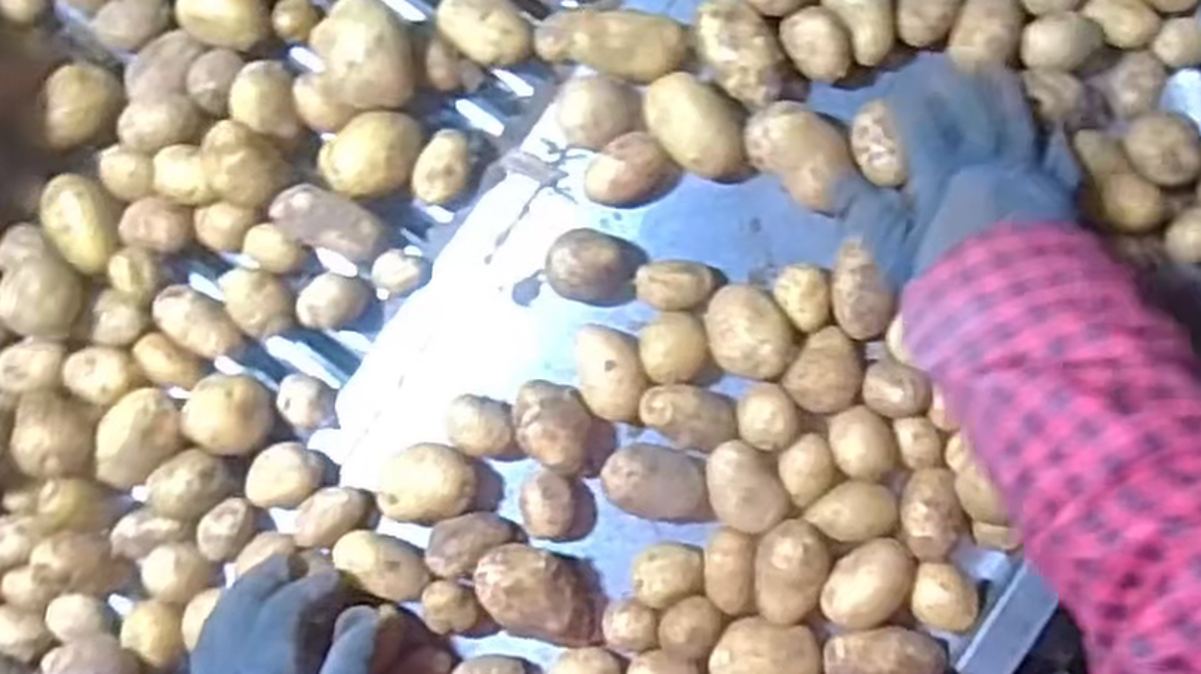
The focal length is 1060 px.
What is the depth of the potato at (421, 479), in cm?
61.9
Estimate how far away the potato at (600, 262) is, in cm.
62.4
